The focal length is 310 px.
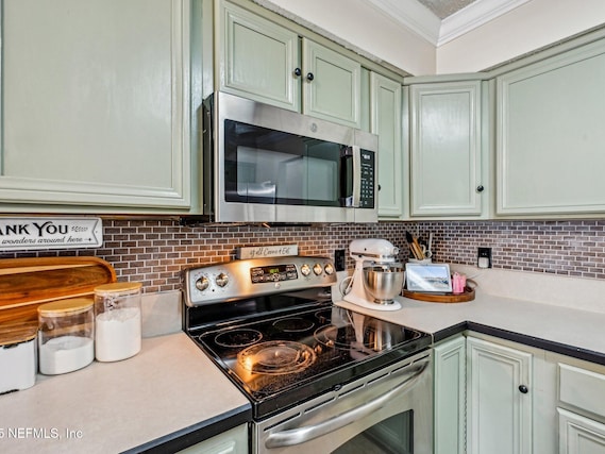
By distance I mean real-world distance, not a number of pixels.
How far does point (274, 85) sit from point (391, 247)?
91 centimetres

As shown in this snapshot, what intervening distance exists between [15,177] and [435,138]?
168 centimetres

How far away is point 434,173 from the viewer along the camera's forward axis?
1.64 meters

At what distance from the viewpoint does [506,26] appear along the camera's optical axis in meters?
1.52

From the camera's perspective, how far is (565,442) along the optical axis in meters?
1.07

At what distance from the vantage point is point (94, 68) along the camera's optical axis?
0.81 meters

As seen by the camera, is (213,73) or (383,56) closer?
(213,73)

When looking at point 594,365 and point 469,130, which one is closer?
point 594,365

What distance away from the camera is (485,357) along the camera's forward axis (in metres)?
1.28

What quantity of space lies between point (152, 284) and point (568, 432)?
1.58 m

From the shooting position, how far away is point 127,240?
114cm

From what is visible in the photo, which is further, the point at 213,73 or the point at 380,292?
the point at 380,292

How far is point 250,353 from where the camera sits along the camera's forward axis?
3.31ft

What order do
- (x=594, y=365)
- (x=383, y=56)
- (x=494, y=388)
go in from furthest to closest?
1. (x=383, y=56)
2. (x=494, y=388)
3. (x=594, y=365)

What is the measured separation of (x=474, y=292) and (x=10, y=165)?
6.72 feet

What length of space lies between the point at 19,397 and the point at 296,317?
36.9 inches

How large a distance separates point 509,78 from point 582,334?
1178 millimetres

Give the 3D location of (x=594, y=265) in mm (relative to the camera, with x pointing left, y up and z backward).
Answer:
(-1408, -184, -1467)

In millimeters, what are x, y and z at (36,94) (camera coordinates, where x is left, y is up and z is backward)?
(635, 318, -741)

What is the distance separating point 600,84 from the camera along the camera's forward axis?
1.22m

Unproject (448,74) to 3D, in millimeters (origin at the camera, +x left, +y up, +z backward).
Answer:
(-759, 791, -1593)

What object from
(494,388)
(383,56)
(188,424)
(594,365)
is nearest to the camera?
(188,424)

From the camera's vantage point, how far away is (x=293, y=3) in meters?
1.16
